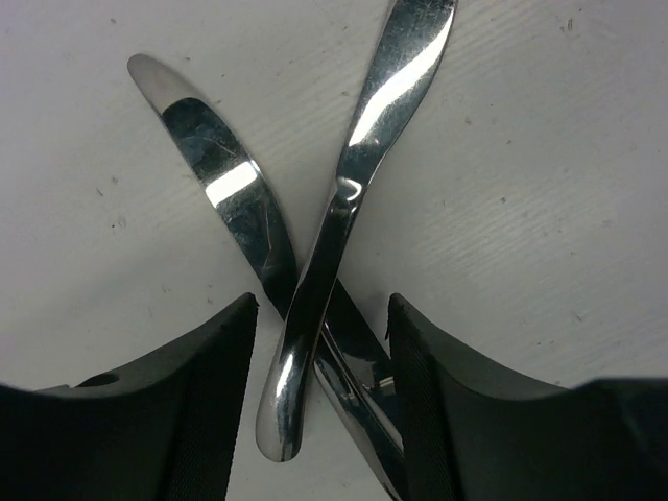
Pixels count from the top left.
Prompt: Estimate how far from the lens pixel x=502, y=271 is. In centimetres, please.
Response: Its depth is about 15.5 cm.

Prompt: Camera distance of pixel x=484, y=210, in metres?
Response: I'd estimate 0.149 m.

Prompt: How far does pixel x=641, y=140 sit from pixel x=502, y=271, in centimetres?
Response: Around 6.5 cm, point to point.

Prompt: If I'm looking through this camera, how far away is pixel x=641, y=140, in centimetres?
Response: The camera is 14.1 cm from pixel x=641, y=140.

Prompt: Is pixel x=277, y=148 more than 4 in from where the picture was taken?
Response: yes

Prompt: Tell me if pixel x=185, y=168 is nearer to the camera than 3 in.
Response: no

